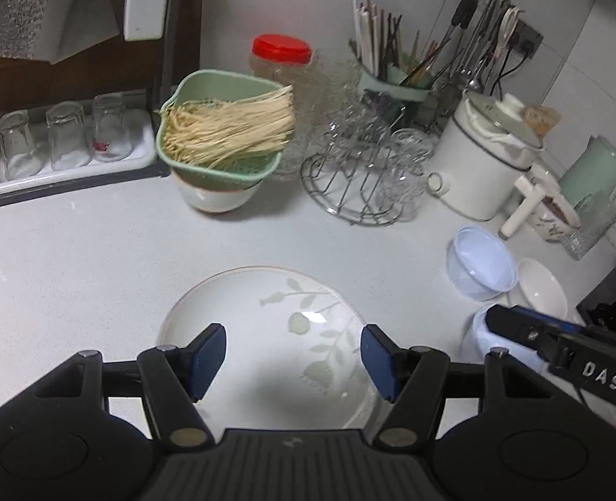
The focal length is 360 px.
measured depth of the red-lidded jar at pixel 280,57 - 46 centimetres.
the white cooker at pixel 490,154 camera depth - 50 centimetres.
the bowl at pixel 217,197 z distance from camera - 37 centimetres.
distant one of pixel 268,130, pixel 435,186 - Pixel 435,186.
pixel 229,171 camera range - 38 centimetres.
pixel 151,301 depth estimate - 33 centimetres.
